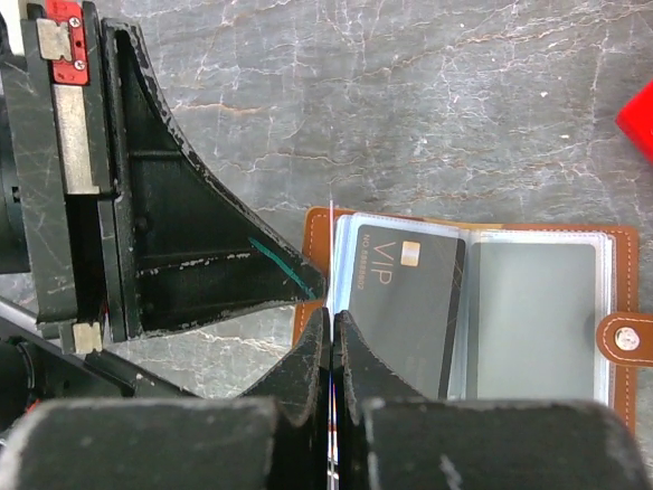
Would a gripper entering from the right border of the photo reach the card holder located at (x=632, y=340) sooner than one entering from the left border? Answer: yes
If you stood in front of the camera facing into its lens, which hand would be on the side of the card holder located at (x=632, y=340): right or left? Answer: left
